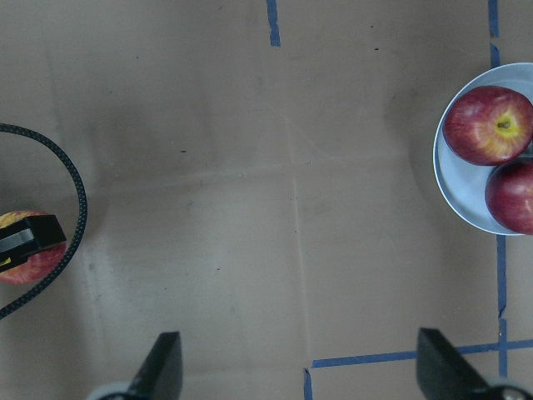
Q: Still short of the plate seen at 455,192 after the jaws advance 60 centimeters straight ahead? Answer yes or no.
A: no
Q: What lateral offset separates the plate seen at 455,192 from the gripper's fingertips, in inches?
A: right by 8 inches
